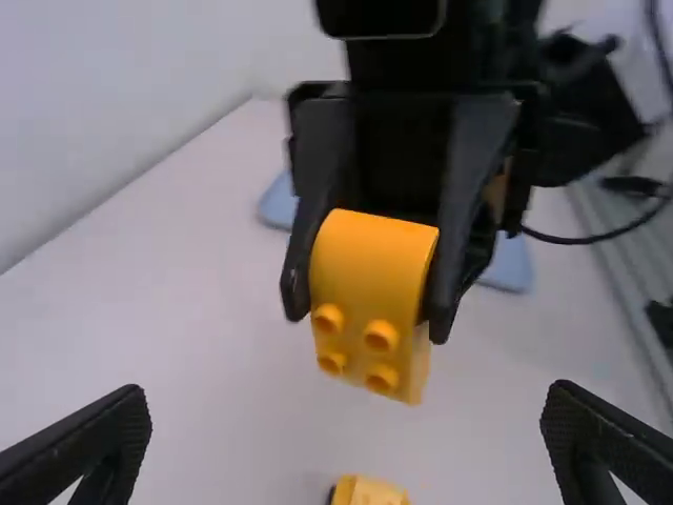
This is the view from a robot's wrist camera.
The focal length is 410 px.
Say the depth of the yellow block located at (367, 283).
approx. 103 millimetres

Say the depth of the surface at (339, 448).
approx. 328 millimetres

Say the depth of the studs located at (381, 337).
approx. 103 millimetres

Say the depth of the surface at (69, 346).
approx. 356 millimetres

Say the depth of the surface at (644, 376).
approx. 448 millimetres

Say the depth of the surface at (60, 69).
approx. 433 millimetres

